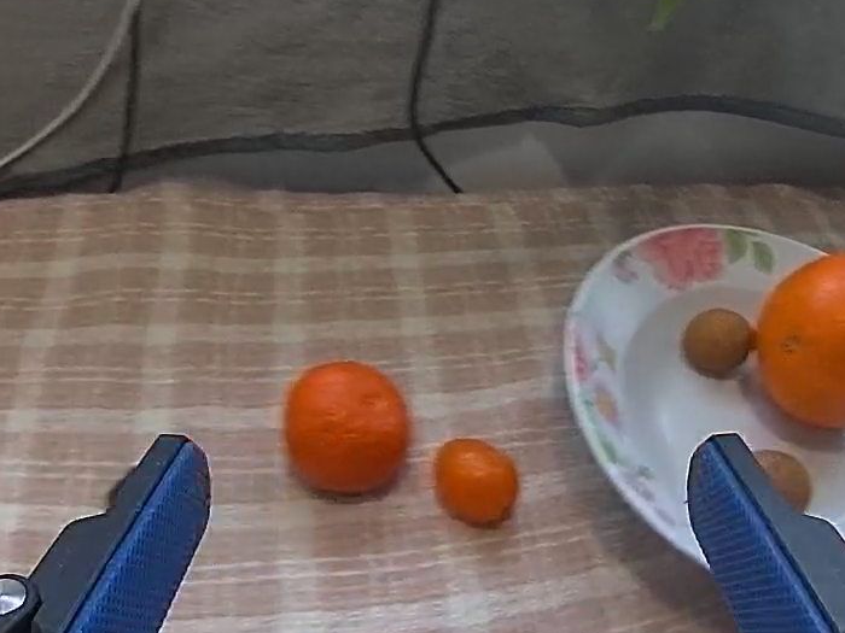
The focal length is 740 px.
will need to grip the small orange fruit at pixel <345, 421>, how wide is it
In inches, please. Tell me briefly. The small orange fruit at pixel <345, 421>: about 1.5 inches.
Which would the camera see as farther away: the small brown fruit at pixel <715, 345> or the small orange fruit at pixel <345, 421>? Answer in a sentence. The farther one is the small brown fruit.
Tell me how far it is between the small orange fruit at pixel <345, 421> and the small brown fruit at pixel <715, 345>. In inches, please. Tell me briefly. Best guess: 5.8 inches.
